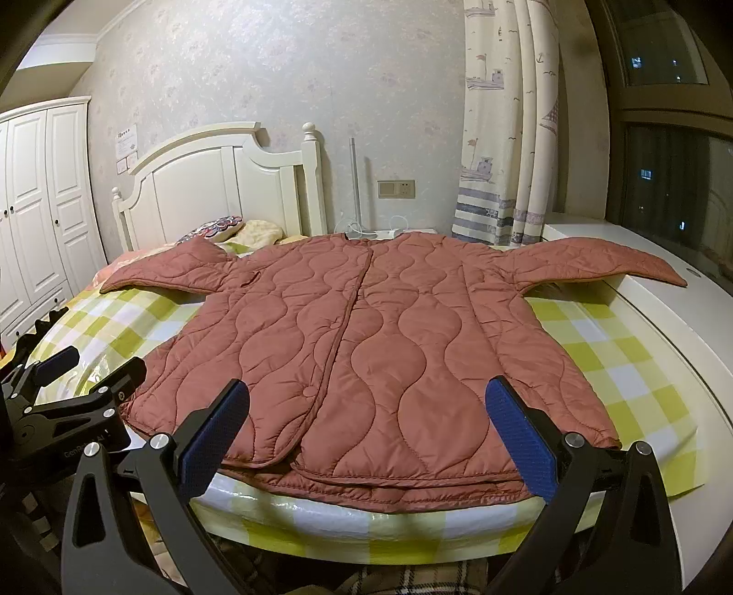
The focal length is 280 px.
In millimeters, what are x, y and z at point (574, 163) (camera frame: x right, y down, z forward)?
(682, -463, 673)

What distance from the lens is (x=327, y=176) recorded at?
4.209 ft

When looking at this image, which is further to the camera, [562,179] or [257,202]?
[257,202]

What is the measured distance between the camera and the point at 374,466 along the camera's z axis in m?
0.18

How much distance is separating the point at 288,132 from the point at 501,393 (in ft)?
4.84

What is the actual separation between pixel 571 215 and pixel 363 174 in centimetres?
93.2

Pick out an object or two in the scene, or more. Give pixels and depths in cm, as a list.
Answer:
- curtain (504, 137): 69.9 cm

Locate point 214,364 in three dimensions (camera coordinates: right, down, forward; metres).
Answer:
(-0.182, 0.072, 0.296)

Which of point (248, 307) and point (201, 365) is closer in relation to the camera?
point (201, 365)

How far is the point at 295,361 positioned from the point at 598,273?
0.46m

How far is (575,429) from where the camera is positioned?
0.572ft

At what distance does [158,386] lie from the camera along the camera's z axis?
259 mm

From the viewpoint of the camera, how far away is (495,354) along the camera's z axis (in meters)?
0.28

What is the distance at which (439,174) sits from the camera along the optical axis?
122.4 cm

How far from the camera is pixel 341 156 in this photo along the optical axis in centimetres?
123.2

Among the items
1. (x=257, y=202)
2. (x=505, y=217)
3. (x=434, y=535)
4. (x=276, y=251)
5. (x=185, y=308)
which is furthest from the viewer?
(x=257, y=202)

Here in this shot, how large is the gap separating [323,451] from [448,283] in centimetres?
31.7

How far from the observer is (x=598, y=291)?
40.1 centimetres
